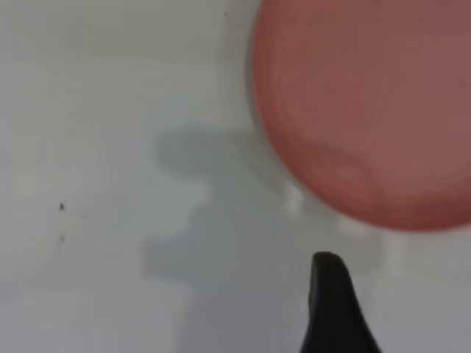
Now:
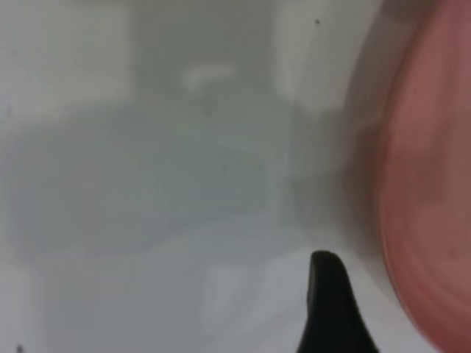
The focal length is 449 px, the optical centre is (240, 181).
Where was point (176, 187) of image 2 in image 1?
[157, 104]
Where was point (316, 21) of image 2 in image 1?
[231, 12]
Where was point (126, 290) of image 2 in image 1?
[128, 171]
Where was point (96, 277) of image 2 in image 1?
[111, 161]
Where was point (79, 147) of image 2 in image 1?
[105, 81]
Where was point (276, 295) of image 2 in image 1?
[222, 179]
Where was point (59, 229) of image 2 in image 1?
[92, 129]
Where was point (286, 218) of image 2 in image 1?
[224, 125]
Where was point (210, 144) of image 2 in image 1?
[175, 79]
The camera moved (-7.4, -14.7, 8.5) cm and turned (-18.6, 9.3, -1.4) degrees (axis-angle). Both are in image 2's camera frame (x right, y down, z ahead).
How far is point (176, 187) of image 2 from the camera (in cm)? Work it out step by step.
In image 1: (157, 104)
Lens distortion: small
Corrected for the turn = (157, 104) rotated by (18.6, -9.3, 1.4) degrees = (67, -73)
Shift in y = -73 − 187 = -260 px
Pixels from centre = -73 − 181 = -254 px
Depth = (focal length × move down − pixels from centre × move ahead) ÷ shift = (449 × (-14.7) − (-254) × 8.5) ÷ (-260) = (-6600.3 − (-2159)) ÷ (-260) = -4441.3 ÷ (-260) = 17.1 cm
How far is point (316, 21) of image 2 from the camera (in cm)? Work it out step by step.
In image 1: (231, 12)
Lens distortion: small
Corrected for the turn = (231, 12) rotated by (18.6, -9.3, 1.4) degrees = (154, -192)
Shift in y = -192 − 21 = -213 px
Pixels from centre = -192 − 181 = -373 px
Depth = (focal length × move down − pixels from centre × move ahead) ÷ shift = (449 × (-14.7) − (-373) × 8.5) ÷ (-213) = (-6600.3 − (-3170.5)) ÷ (-213) = -3429.8 ÷ (-213) = 16.1 cm
